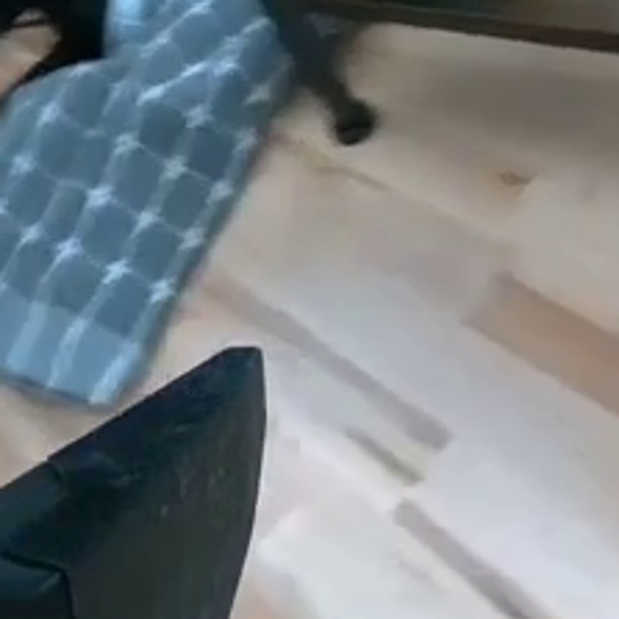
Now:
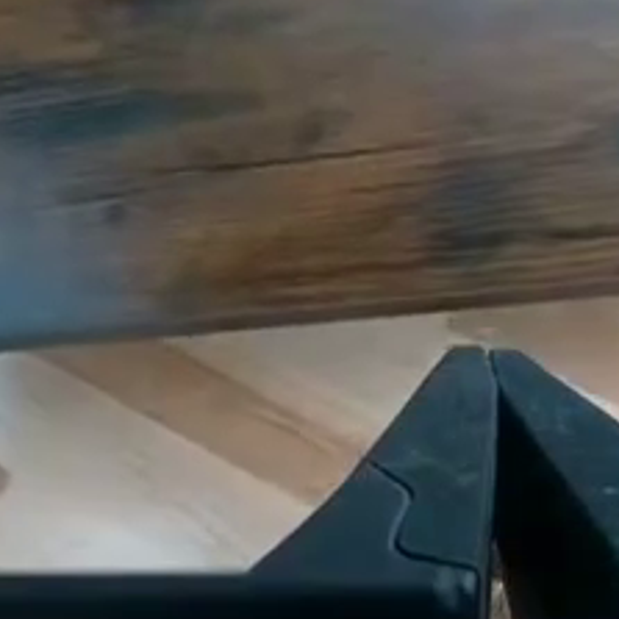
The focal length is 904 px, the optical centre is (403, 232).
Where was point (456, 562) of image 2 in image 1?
on the gripper
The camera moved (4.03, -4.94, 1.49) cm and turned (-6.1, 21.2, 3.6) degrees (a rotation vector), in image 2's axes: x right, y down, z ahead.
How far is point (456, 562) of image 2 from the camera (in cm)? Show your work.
In image 1: it moves with the camera, so can't triangulate
Depth by eye ≈ 5.7 cm
